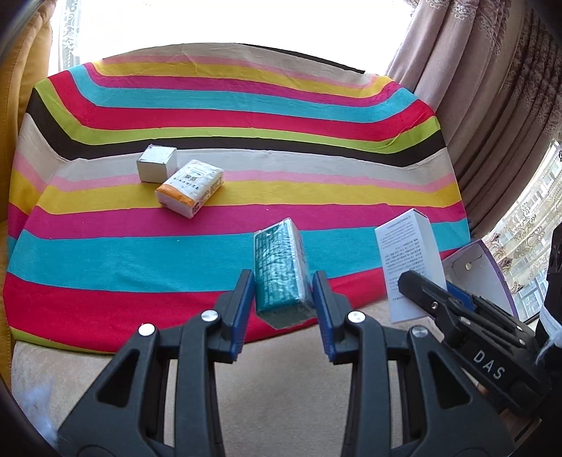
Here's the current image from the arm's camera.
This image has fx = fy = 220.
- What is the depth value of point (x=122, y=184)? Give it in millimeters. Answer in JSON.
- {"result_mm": 236}
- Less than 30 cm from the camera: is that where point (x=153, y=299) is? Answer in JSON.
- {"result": true}
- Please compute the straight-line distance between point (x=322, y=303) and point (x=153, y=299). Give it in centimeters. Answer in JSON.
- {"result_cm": 15.8}
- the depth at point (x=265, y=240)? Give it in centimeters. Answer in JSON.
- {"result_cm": 14.2}
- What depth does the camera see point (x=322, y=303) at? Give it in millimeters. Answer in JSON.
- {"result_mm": 87}
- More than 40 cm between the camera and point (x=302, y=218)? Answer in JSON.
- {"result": false}
